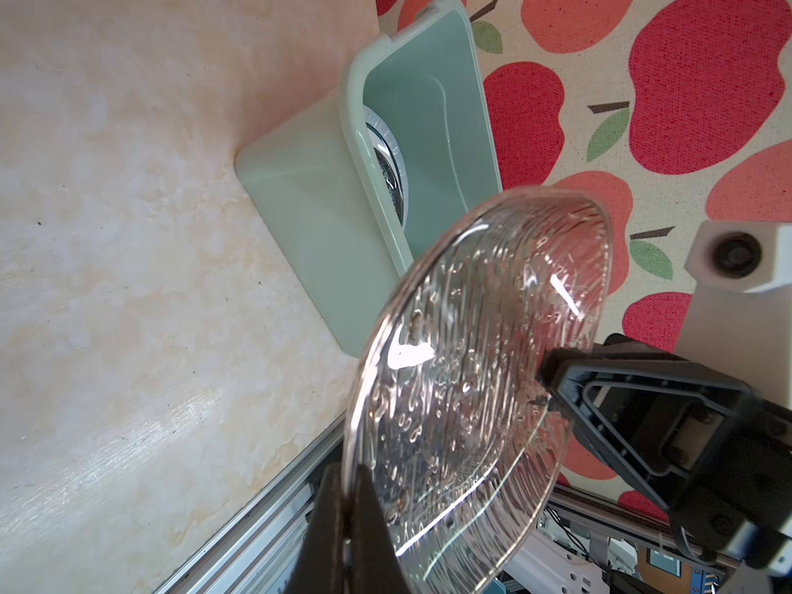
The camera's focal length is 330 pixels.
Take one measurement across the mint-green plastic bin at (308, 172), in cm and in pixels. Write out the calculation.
Physical size: about 28.9 cm
Opposite edges: (289, 261), (485, 99)
Apparent size = sqrt((485 - 289)^2 + (261 - 99)^2) = 254 px
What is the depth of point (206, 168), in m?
0.341
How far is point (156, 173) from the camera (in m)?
0.306
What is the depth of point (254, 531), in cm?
39.5
